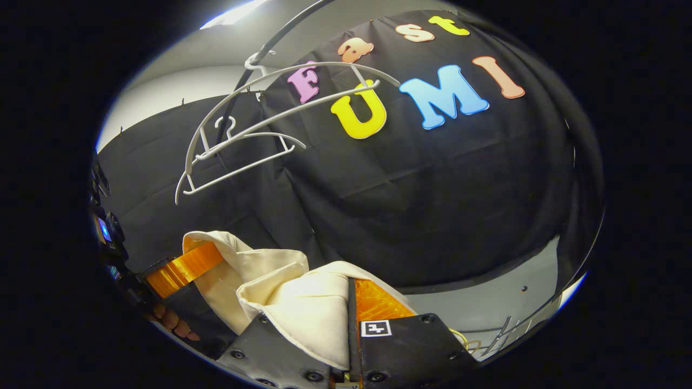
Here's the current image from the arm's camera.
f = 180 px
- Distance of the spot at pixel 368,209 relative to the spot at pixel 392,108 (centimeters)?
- approximately 59.3 centimeters
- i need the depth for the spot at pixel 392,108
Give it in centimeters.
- approximately 68.7 centimeters
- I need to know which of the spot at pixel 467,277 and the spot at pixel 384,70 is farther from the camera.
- the spot at pixel 467,277
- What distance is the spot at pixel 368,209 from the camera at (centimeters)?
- approximately 90.7 centimeters
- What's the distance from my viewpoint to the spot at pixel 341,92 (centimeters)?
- approximately 78.0 centimeters
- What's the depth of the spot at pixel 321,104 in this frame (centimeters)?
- approximately 85.3 centimeters
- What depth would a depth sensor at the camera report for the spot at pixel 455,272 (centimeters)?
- approximately 82.7 centimeters
